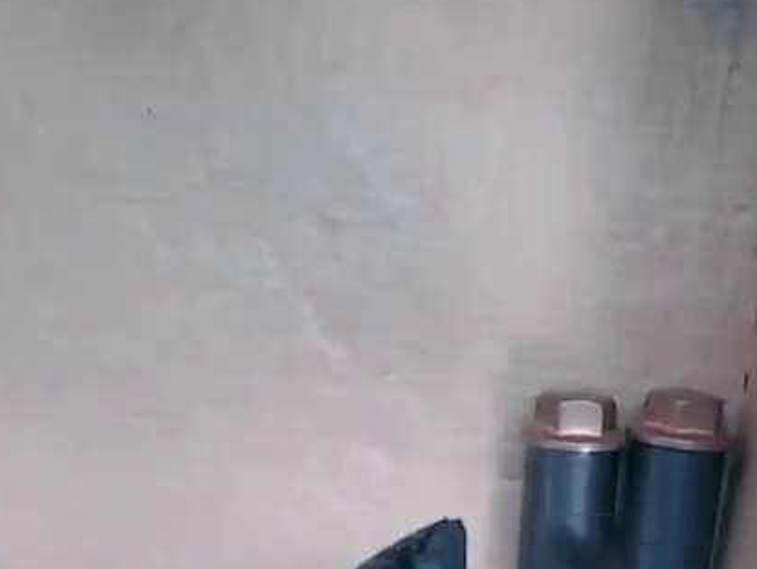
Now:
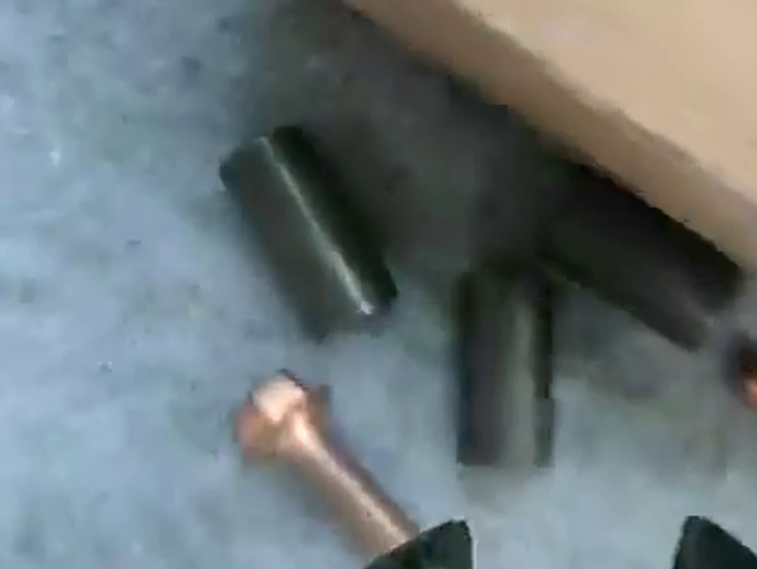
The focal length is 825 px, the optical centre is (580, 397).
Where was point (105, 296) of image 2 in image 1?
out of view
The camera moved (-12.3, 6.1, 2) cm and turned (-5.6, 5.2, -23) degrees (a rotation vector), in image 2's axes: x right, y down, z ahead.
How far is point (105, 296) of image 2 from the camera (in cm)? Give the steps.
Same point in image 1: out of view, so can't triangulate
Depth by eye ~ 16.7 cm
